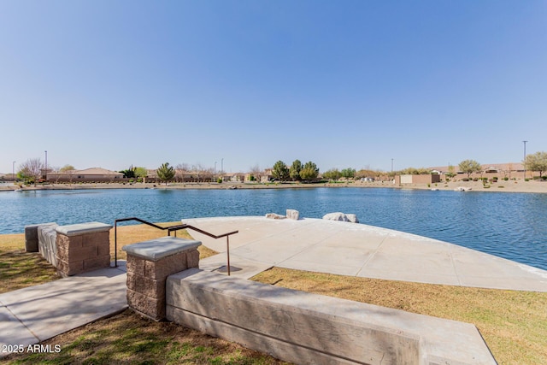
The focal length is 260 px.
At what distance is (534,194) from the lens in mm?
42156

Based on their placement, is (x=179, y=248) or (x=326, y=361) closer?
(x=326, y=361)

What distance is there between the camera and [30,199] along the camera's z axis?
37.0 meters

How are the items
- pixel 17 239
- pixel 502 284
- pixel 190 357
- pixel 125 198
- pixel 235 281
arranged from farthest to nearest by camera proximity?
pixel 125 198 > pixel 17 239 > pixel 502 284 > pixel 235 281 > pixel 190 357

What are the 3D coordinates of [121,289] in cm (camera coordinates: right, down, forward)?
(-241, 169, 407)

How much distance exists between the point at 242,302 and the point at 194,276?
81cm

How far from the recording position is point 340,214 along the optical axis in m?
13.2

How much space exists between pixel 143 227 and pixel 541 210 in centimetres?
3086

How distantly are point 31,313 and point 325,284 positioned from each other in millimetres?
4283

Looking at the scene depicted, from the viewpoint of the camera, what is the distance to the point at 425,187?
6819 centimetres

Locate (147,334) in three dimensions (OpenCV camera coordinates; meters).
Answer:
(-1.42, 1.71, 2.89)

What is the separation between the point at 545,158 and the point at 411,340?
87695 mm

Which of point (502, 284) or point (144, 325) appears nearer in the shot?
point (144, 325)

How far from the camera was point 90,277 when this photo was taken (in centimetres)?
457

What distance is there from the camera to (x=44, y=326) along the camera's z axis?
302 centimetres

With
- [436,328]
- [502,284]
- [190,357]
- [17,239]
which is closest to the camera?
[436,328]

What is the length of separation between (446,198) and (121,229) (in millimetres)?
40126

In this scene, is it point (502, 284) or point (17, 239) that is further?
point (17, 239)

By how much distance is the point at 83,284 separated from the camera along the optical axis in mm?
4246

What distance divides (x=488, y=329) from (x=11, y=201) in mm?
49520

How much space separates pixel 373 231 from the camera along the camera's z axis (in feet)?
31.9

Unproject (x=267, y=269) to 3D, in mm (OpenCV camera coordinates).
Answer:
(-119, 1863, 5492)

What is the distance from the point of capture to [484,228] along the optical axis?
14891 mm
